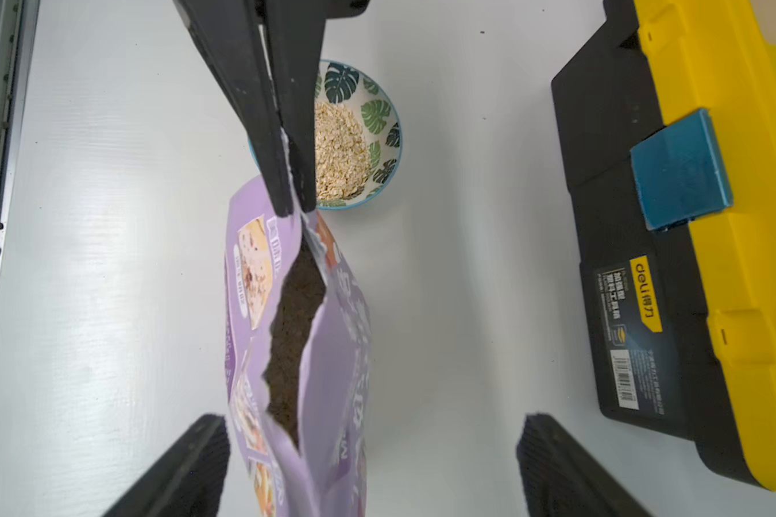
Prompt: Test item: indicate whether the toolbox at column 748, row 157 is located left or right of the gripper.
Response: right

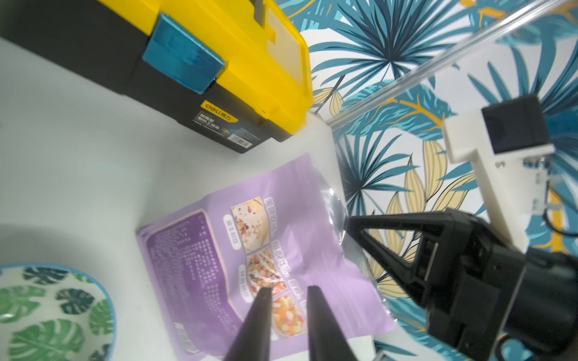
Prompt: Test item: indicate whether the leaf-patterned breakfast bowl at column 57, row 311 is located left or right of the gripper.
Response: left

